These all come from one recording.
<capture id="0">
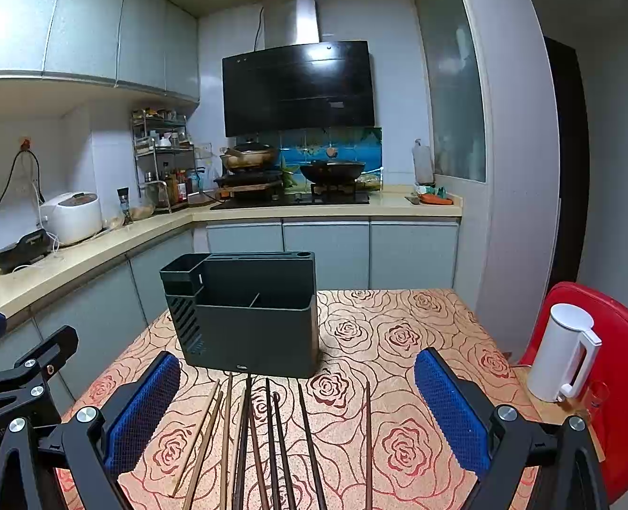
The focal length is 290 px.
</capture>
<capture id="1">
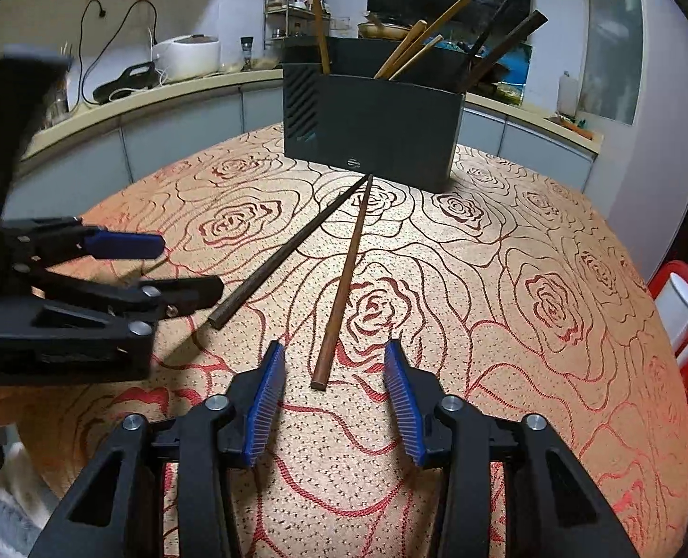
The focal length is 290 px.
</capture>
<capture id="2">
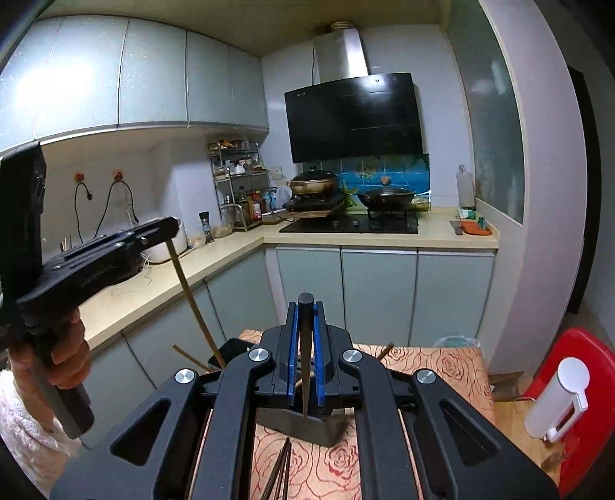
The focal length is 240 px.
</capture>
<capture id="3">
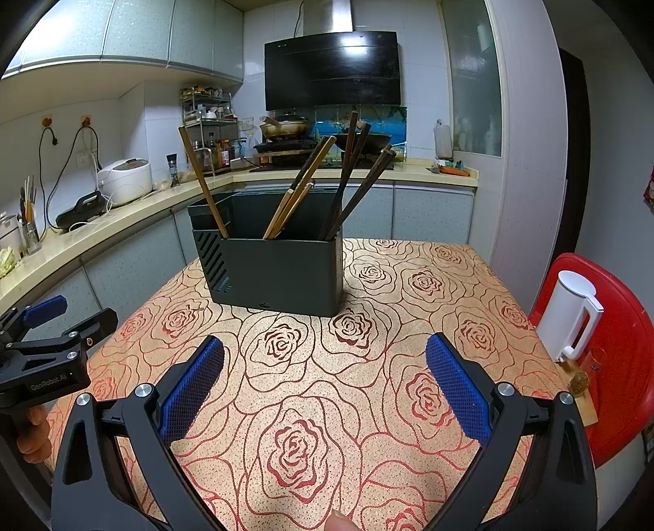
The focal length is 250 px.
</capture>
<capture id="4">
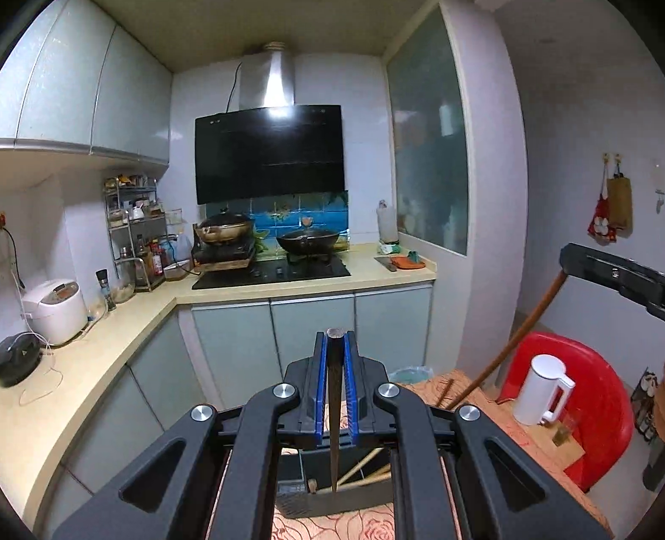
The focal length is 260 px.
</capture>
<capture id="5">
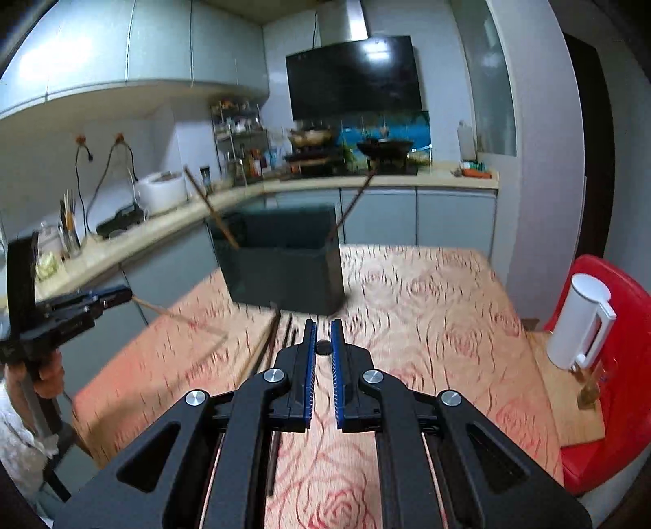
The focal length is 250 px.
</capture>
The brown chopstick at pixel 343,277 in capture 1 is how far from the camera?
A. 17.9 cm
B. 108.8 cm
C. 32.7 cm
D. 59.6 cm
A. 17.9 cm

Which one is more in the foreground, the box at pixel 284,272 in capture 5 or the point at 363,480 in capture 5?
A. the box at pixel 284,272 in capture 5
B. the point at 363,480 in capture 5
B. the point at 363,480 in capture 5

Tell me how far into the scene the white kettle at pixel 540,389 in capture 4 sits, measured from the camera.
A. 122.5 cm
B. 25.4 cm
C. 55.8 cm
C. 55.8 cm

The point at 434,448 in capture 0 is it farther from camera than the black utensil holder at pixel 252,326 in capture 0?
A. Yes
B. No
B. No

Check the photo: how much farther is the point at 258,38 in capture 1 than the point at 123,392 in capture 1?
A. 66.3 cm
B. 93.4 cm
B. 93.4 cm

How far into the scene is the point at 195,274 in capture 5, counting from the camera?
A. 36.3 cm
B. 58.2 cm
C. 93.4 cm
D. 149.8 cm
C. 93.4 cm

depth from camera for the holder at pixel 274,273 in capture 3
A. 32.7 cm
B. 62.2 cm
A. 32.7 cm

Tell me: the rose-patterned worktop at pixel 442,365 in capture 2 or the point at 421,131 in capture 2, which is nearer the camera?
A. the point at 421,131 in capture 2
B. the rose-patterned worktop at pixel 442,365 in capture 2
B. the rose-patterned worktop at pixel 442,365 in capture 2

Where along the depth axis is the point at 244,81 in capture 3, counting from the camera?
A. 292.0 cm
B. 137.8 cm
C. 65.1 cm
B. 137.8 cm

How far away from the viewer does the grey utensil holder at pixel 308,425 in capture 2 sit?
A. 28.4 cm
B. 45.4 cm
A. 28.4 cm

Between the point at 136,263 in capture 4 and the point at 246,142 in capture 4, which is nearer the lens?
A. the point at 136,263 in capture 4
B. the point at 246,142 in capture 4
A. the point at 136,263 in capture 4

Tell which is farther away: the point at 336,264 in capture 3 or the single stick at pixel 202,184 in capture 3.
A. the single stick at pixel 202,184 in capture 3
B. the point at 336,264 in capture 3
B. the point at 336,264 in capture 3

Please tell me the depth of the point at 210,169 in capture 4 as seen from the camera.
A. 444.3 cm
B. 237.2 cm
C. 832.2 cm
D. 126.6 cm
D. 126.6 cm

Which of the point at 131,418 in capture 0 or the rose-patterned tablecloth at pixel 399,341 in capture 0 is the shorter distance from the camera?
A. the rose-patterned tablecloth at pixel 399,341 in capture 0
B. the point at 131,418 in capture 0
B. the point at 131,418 in capture 0

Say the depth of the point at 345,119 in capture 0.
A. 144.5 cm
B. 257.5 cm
A. 144.5 cm

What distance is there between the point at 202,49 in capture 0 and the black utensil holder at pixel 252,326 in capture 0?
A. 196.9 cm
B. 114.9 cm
A. 196.9 cm

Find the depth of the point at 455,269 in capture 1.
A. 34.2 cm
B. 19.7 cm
B. 19.7 cm

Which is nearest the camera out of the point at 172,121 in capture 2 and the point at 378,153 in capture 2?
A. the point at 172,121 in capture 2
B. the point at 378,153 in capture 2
A. the point at 172,121 in capture 2

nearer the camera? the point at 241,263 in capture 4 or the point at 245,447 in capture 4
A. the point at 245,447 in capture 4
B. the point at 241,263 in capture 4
A. the point at 245,447 in capture 4

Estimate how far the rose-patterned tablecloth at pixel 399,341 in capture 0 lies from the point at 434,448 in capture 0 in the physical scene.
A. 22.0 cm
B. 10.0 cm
A. 22.0 cm

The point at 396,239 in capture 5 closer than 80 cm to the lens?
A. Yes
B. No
B. No

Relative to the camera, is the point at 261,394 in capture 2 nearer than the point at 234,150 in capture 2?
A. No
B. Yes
B. Yes

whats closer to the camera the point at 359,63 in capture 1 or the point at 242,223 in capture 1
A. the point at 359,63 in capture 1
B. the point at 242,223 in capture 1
B. the point at 242,223 in capture 1

